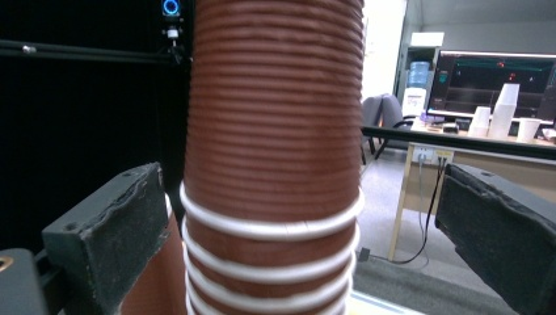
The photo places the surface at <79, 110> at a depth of 95.7 cm.
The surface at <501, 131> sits 131.2 cm from the camera.
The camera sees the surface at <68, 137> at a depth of 94.5 cm.
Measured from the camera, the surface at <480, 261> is 7.8 cm away.
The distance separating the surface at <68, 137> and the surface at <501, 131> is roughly 177.6 cm.
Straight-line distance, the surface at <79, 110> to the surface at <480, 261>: 115.4 cm.
